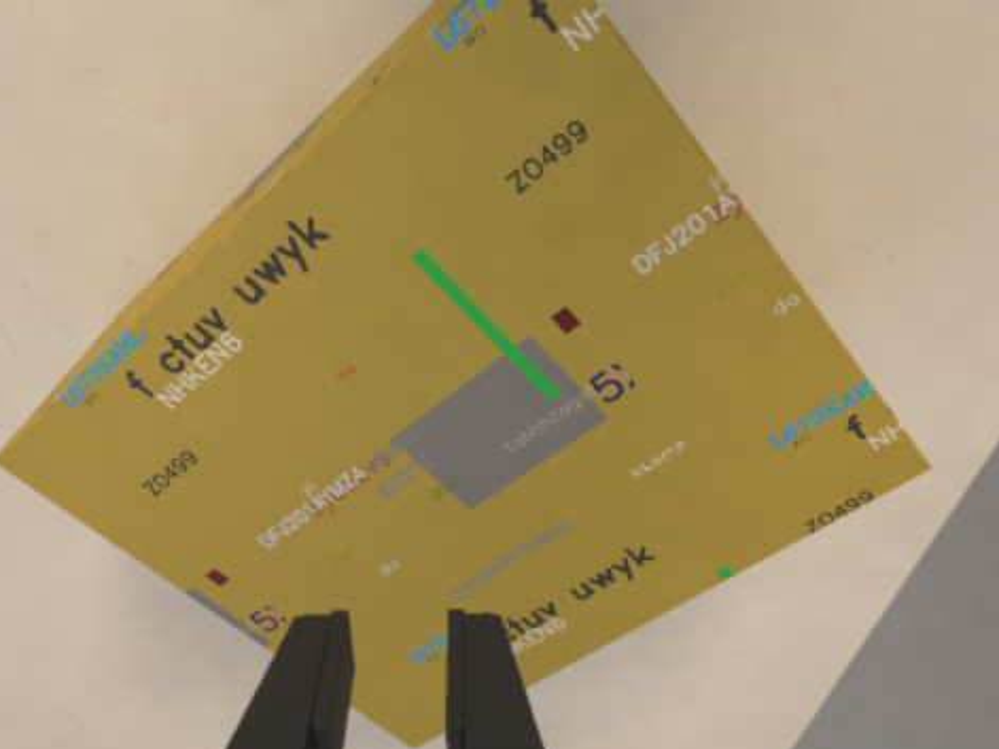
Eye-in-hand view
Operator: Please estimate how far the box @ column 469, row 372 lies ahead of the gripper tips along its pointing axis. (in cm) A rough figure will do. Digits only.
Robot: 8
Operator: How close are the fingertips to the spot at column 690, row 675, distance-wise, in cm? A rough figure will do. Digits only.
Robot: 29
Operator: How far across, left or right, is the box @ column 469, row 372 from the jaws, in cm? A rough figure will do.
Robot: 1 right
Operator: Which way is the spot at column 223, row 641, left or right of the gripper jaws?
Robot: left
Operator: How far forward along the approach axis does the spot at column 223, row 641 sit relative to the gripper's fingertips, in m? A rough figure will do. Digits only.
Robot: 0.17
